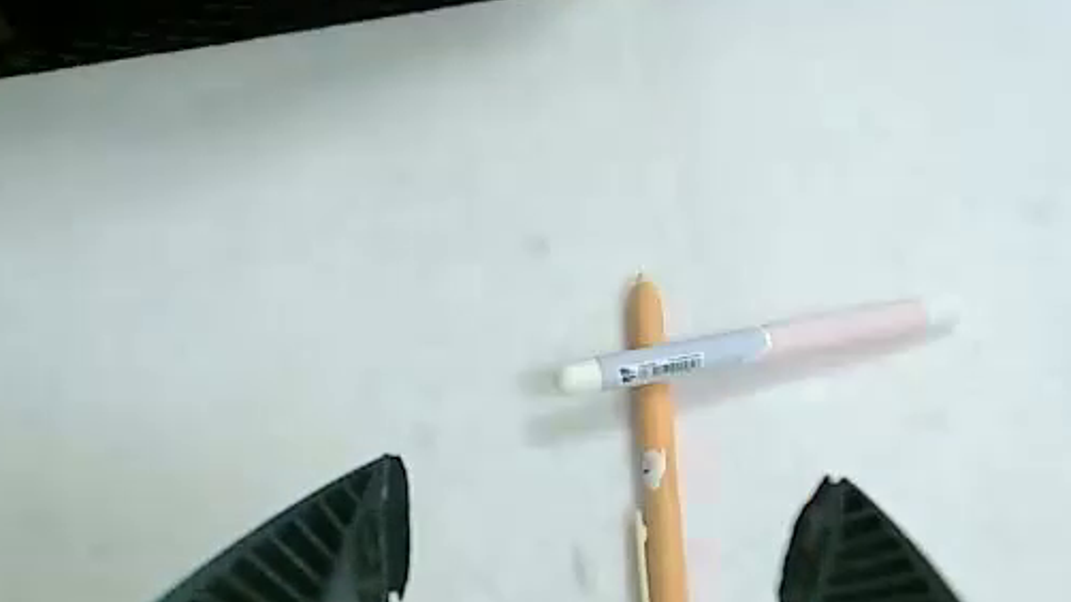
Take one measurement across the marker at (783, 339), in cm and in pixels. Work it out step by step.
Physical size: about 13.8 cm
Endpoints: (559, 381), (939, 311)
Size in pixels = sqrt((939 - 559)^2 + (381 - 311)^2) = 386 px
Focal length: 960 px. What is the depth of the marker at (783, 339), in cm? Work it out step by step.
Depth = focal length * physical size / size in pixels = 960 * 13.8 / 386 = 34.3 cm
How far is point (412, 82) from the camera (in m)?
0.392
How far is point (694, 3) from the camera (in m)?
0.398
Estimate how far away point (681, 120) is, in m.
0.375
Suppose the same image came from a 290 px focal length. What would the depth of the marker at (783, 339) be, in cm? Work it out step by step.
Depth = focal length * physical size / size in pixels = 290 * 13.8 / 386 = 10.4 cm
